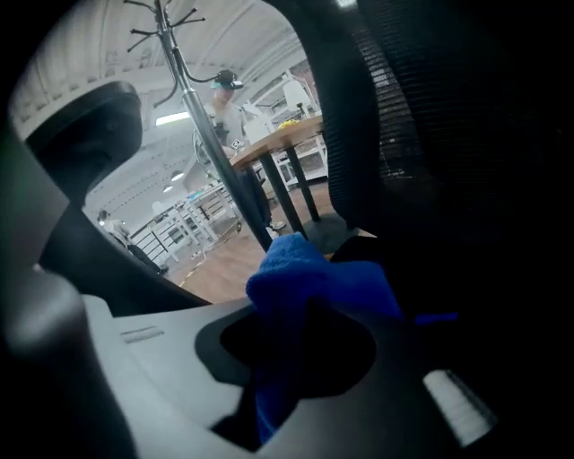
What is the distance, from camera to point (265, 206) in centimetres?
135.3

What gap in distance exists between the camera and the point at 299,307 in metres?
0.084

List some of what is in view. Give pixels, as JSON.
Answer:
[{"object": "backrest", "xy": [448, 161]}, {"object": "blue cloth", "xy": [308, 278]}]

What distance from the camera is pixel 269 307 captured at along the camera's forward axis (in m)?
0.081
